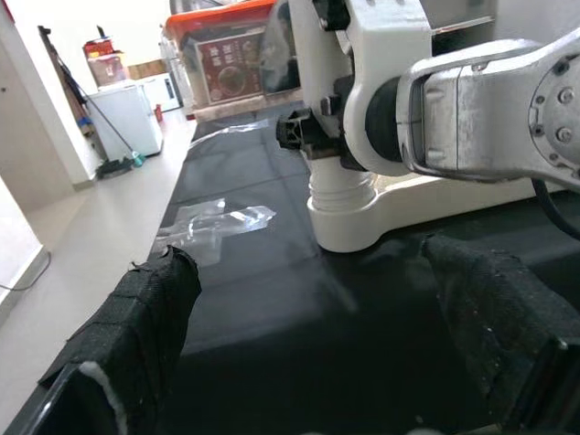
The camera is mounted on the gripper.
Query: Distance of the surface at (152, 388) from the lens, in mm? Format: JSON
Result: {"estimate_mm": 74}
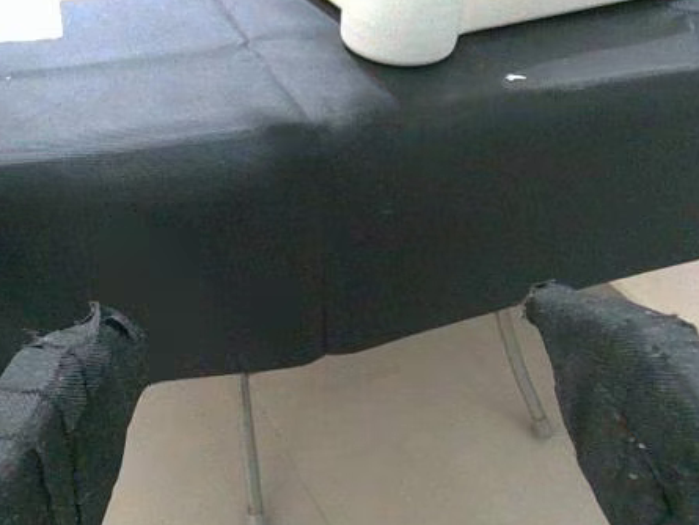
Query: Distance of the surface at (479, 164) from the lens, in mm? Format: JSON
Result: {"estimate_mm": 309}
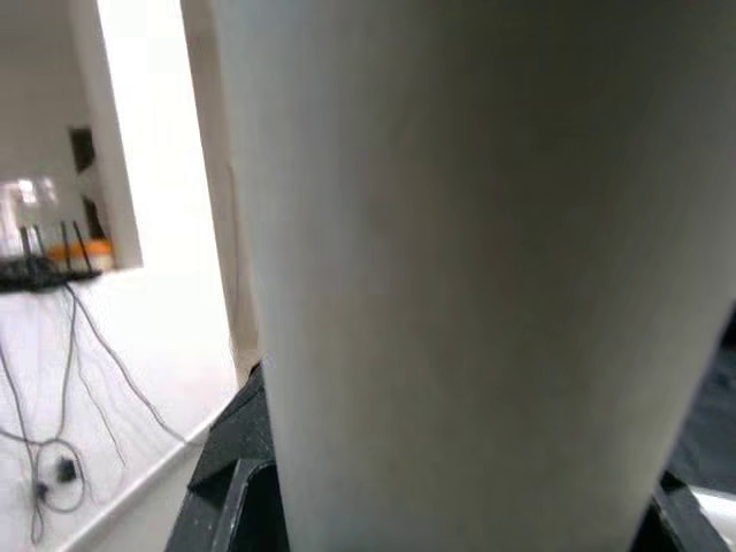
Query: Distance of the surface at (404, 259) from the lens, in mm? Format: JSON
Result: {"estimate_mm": 44}
